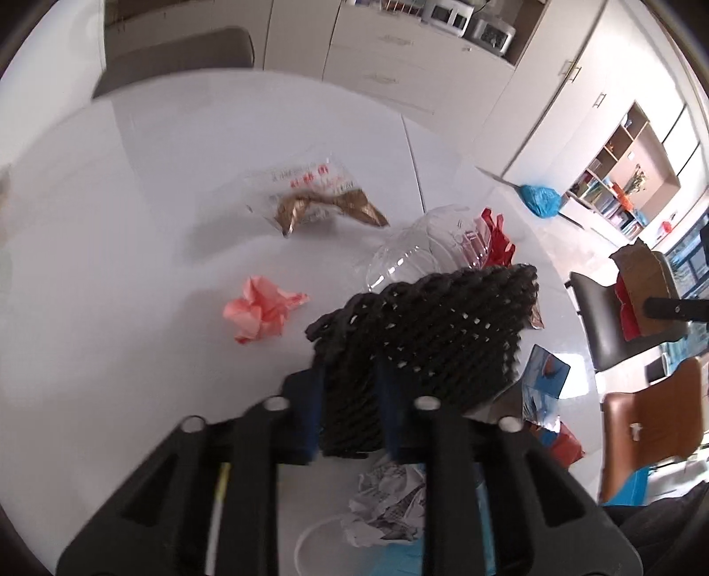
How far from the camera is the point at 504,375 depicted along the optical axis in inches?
5.13

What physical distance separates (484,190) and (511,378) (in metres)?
0.291

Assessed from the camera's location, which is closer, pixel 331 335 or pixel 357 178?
pixel 331 335

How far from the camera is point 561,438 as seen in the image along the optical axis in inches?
5.18

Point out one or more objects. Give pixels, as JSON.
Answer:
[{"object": "black foam net", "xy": [434, 332]}, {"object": "clear crinkled plastic bottle", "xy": [425, 253]}]

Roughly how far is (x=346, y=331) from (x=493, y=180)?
237.9 cm

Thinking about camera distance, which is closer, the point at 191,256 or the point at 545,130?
the point at 191,256

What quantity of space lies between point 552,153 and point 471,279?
8.104 feet

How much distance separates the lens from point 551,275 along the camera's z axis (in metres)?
0.280

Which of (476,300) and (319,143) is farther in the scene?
(319,143)

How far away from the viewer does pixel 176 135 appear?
25.5 cm

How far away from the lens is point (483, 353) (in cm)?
12.0

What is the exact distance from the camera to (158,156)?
0.231 metres

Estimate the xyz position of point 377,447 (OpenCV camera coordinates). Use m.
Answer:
(0.015, 0.085, 0.129)

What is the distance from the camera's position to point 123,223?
18.0cm

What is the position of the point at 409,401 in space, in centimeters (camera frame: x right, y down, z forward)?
(1.9, 3.6, 8.1)

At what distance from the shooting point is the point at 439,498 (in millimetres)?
44

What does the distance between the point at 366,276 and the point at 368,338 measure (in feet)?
0.345
